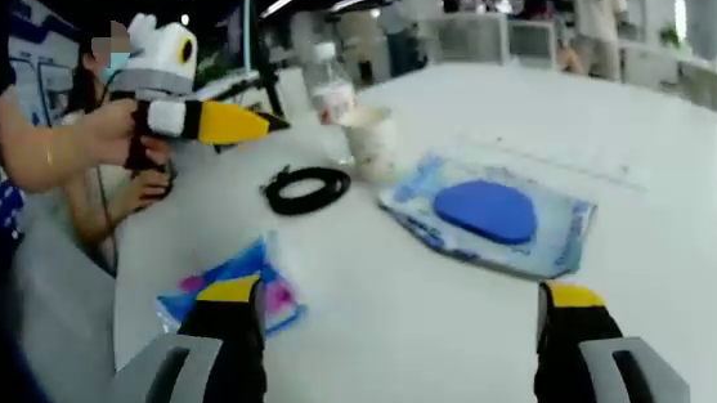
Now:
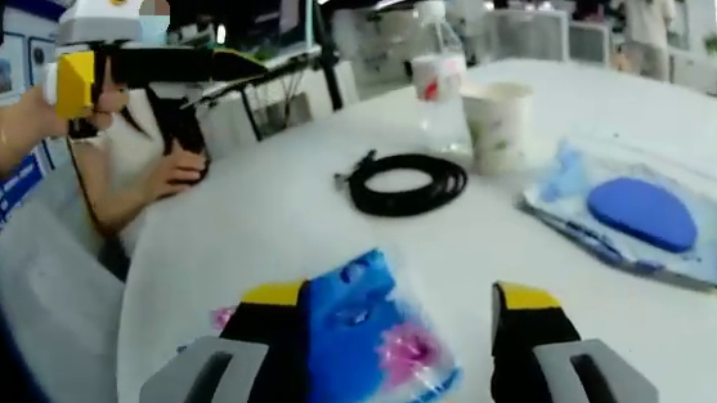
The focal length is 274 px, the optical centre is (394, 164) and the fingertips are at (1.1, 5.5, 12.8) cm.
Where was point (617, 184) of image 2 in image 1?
[466, 186]
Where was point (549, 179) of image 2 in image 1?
[404, 184]
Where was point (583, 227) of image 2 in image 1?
[418, 221]
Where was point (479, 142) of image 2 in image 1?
[355, 157]
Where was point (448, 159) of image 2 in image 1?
[340, 169]
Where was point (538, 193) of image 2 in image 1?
[392, 195]
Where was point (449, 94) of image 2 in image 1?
[338, 119]
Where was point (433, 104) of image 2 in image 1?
[327, 127]
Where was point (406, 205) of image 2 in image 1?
[302, 206]
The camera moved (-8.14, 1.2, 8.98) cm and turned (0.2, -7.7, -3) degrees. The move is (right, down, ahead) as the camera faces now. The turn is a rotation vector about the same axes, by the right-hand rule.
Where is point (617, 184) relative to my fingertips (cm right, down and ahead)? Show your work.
In image 1: (466, 186)
Lens distortion: too large to triangulate
Depth ≈ 18.0 cm
Right of the camera ≈ 19.4 cm
Down from the camera ≈ 1.8 cm
Offset = (right, down, depth) − fingertips = (19.4, 1.8, 18.0) − (1.1, 5.5, 12.8) = (18.3, -3.7, 5.2) cm
Between the fingers? no
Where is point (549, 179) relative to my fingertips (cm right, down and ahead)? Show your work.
In image 1: (404, 184)
Lens distortion: too large to triangulate
Depth ≈ 20.8 cm
Right of the camera ≈ 13.2 cm
Down from the camera ≈ 1.3 cm
Offset = (right, down, depth) − fingertips = (13.2, 1.3, 20.8) − (1.1, 5.5, 12.8) = (12.1, -4.2, 8.0) cm
Between the fingers? no
